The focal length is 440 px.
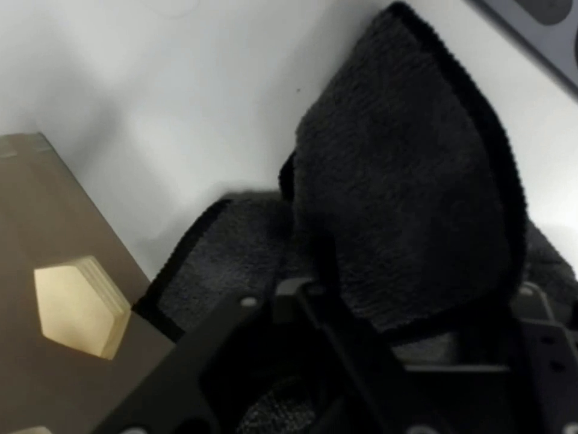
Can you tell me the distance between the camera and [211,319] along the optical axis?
0.11 meters

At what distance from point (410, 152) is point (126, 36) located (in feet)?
0.39

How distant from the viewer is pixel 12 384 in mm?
126

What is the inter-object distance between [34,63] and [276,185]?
109 mm

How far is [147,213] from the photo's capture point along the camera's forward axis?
0.645ft

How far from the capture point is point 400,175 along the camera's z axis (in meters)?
0.14

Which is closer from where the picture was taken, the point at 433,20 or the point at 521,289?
the point at 521,289

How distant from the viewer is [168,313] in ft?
0.60

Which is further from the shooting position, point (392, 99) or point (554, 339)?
point (392, 99)

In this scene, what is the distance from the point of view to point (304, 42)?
169mm

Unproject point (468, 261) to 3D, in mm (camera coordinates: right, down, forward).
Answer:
(58, 14, 140)

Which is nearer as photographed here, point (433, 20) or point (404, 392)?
point (404, 392)

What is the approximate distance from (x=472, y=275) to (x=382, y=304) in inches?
1.18

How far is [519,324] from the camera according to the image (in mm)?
99

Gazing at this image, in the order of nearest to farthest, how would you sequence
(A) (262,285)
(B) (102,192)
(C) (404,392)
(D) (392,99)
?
1. (C) (404,392)
2. (D) (392,99)
3. (A) (262,285)
4. (B) (102,192)

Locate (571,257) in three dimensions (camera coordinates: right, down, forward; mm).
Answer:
(118, 17, 180)

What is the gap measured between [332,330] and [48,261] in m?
0.11

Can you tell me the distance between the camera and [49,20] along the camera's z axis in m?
0.18

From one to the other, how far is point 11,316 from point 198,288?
6.2 cm

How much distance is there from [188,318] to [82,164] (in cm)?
8.1

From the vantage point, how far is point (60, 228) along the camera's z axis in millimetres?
173

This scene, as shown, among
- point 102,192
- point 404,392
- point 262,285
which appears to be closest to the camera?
point 404,392

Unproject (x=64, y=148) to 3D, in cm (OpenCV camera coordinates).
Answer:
(-9.5, -2.9, 19.2)
